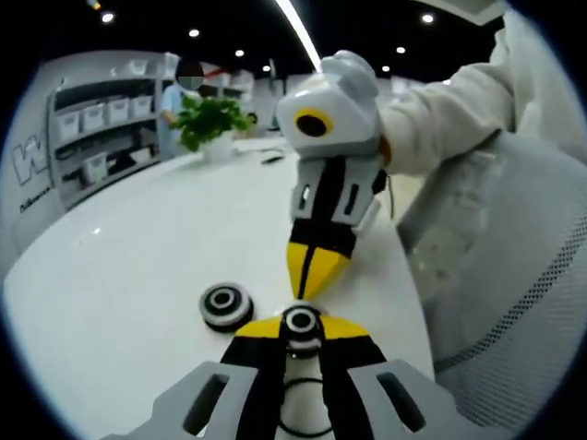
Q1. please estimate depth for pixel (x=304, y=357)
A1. 0.108 m

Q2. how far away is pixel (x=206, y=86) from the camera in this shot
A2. 2.499 m

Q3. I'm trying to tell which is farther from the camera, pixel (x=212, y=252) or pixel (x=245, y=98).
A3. pixel (x=245, y=98)

